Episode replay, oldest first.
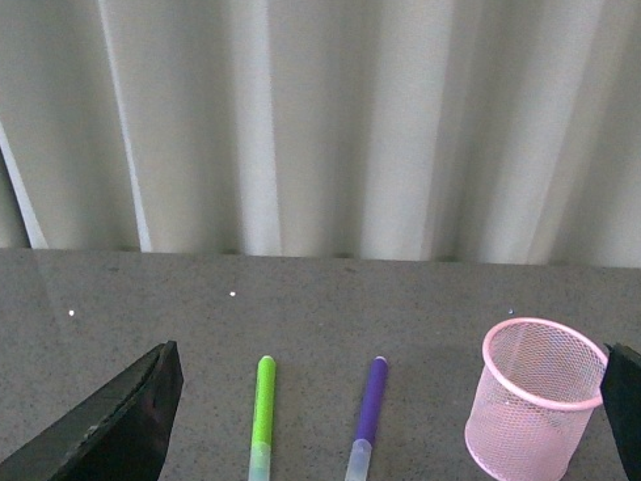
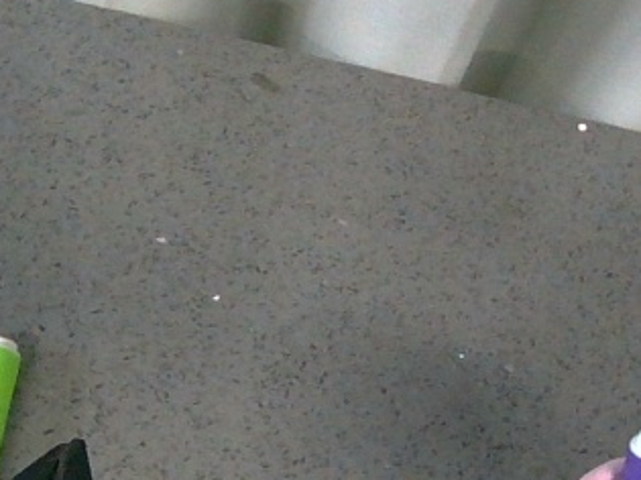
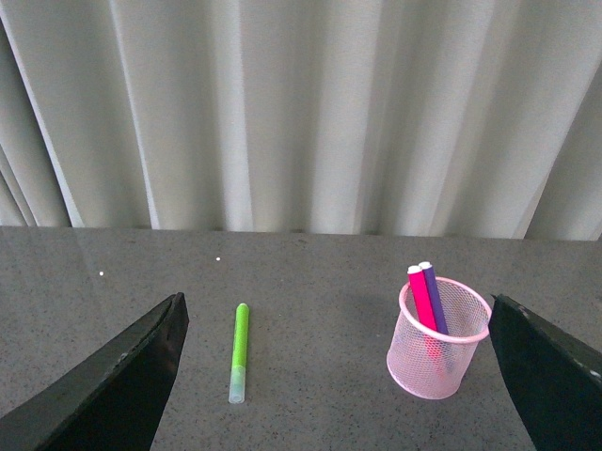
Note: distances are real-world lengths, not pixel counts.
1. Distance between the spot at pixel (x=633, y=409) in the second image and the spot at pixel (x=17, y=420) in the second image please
approx 256 mm
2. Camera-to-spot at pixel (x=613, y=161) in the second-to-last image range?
I'd estimate 438 mm.
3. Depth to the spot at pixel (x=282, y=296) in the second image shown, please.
That's 345 mm.
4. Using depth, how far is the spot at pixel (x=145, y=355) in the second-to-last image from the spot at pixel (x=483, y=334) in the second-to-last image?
~146 mm
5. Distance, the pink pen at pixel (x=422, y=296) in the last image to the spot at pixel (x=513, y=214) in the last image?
Around 390 mm, point to point.
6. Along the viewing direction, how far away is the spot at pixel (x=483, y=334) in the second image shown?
It's roughly 356 mm from the lens.
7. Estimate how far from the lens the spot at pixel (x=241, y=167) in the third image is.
The camera is 583 mm from the spot at pixel (x=241, y=167) in the third image.
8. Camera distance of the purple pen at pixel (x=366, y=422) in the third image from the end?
It's 424 mm away.
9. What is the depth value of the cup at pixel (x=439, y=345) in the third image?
It's 344 mm away.
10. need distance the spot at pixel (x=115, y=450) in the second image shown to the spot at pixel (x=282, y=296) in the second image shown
That's roughly 95 mm.
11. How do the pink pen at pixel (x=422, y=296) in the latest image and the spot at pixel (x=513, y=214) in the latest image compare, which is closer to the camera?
Looks like the pink pen at pixel (x=422, y=296) in the latest image.
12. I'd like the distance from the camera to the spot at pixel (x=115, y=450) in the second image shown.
I'd say 294 mm.
